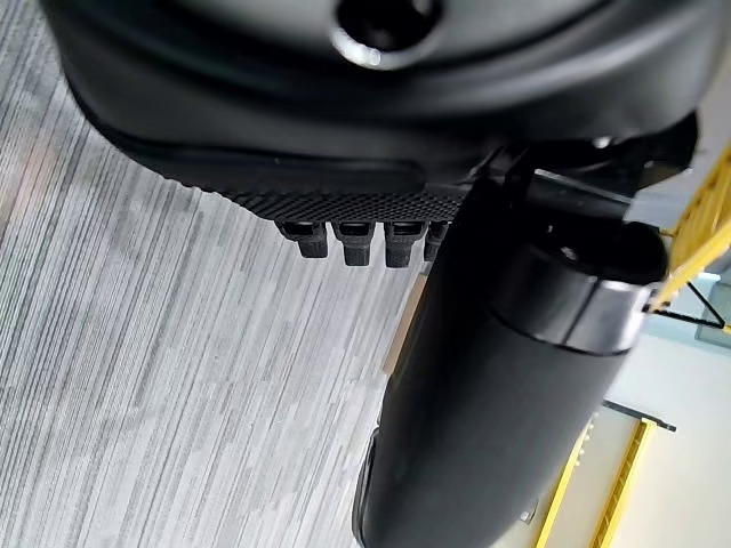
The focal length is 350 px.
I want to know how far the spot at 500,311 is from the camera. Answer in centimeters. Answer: 4.5
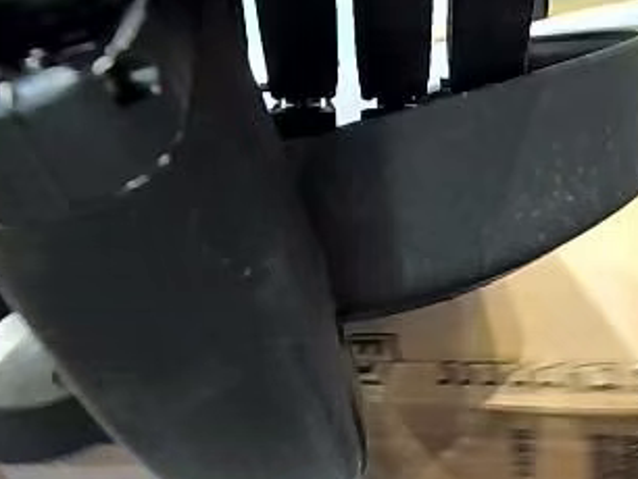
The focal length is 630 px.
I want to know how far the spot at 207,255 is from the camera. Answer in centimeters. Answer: 6.2
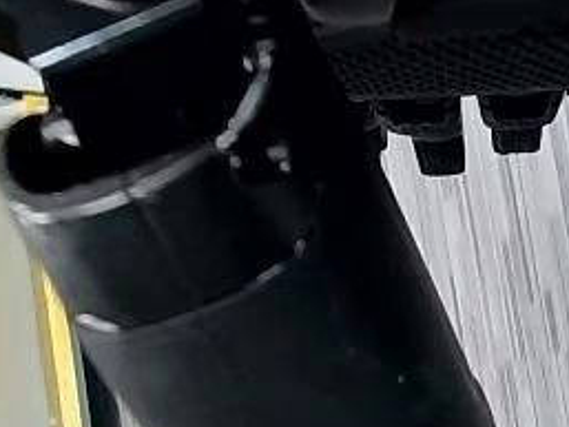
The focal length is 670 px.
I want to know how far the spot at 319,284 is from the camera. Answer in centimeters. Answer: 5.9
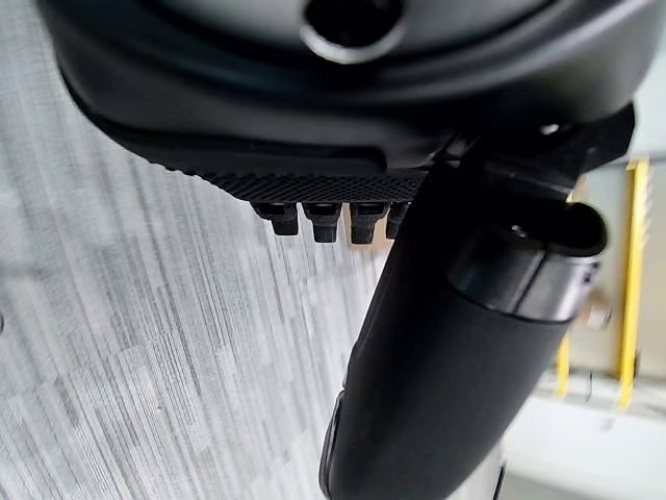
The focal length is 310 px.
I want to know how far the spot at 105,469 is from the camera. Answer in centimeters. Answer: 62.0
